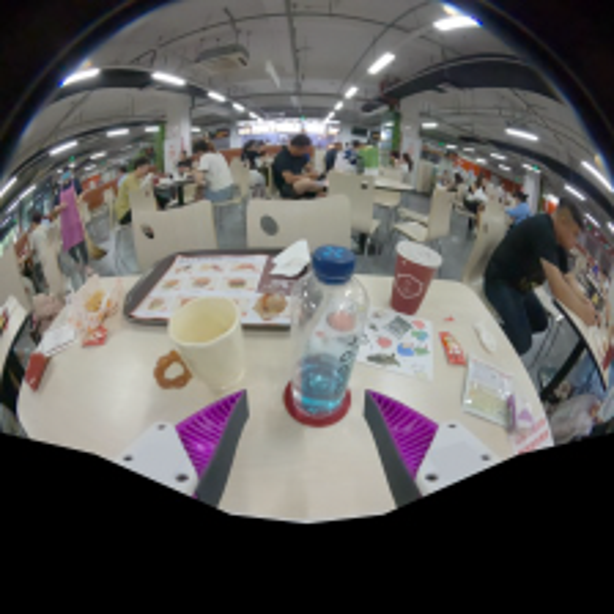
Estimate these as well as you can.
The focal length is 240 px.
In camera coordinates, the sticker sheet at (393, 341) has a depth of 39.3 centimetres.
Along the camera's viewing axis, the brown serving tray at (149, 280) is 49.3 centimetres out.
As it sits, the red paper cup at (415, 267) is 12.0 centimetres tall.
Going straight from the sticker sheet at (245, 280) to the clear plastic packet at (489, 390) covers 52.6 centimetres.
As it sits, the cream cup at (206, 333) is 10.3 centimetres tall.
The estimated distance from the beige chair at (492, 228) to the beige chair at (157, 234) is 169.5 centimetres.
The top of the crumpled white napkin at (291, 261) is 4.3 centimetres above the table.
